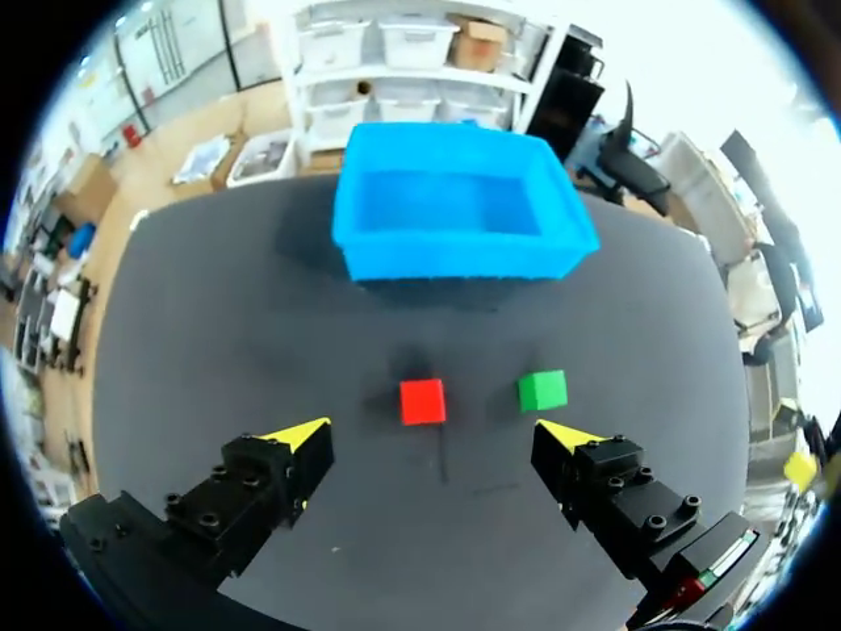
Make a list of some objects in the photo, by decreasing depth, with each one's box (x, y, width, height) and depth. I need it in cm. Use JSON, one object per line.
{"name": "cardboard box", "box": [309, 150, 35, 21], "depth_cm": 125.0}
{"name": "white plastic bin", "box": [226, 129, 71, 59], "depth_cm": 107.9}
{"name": "white plastic bin", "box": [440, 82, 67, 47], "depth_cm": 107.5}
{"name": "white plastic bin", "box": [373, 79, 67, 43], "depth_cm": 98.0}
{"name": "white plastic bin", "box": [307, 82, 62, 57], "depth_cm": 94.1}
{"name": "black office chair", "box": [578, 83, 92, 134], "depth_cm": 91.6}
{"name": "blue plastic bin", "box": [332, 122, 267, 158], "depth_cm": 28.9}
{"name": "green cube", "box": [518, 369, 50, 42], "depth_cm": 20.8}
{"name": "red cube", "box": [401, 379, 44, 47], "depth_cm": 19.3}

